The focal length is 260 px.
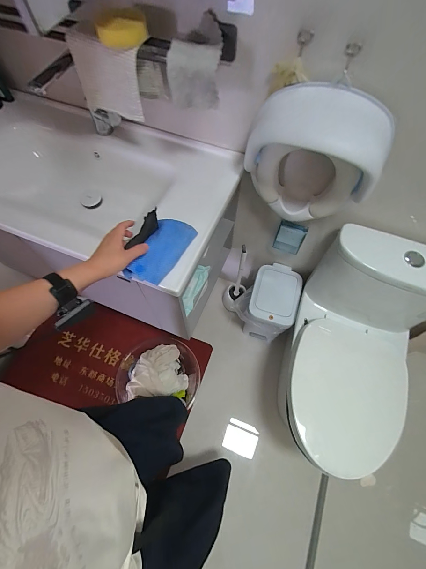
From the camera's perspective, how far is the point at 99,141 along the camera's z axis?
0.779m

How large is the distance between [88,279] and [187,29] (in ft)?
1.848

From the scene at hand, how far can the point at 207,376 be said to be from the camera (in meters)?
1.284

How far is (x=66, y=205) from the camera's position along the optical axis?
2.731 feet

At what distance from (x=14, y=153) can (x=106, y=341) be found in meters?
0.808

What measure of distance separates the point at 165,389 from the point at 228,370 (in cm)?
36.3

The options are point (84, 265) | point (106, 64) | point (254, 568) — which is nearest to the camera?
point (84, 265)

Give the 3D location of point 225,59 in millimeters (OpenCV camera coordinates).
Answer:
(27, -484, 561)

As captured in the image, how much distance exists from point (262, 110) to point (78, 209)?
0.612 meters

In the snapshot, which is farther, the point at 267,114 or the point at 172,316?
the point at 172,316

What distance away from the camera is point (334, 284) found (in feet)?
3.145

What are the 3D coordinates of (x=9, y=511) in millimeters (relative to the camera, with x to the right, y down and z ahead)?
(-147, 163, 188)

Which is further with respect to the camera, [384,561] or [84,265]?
[384,561]

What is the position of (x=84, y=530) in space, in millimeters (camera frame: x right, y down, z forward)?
(-113, 216, 230)

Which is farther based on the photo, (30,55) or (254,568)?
(254,568)

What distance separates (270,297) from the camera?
103.9 centimetres

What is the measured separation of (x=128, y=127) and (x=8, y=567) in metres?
0.881

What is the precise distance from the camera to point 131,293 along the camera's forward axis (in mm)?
918

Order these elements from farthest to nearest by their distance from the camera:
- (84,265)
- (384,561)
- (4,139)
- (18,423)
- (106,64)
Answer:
(384,561) > (4,139) > (106,64) > (84,265) > (18,423)

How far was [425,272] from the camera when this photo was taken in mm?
708

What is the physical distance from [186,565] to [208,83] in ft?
2.941

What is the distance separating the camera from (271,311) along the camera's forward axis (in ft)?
3.315

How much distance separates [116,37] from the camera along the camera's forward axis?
52.4 cm
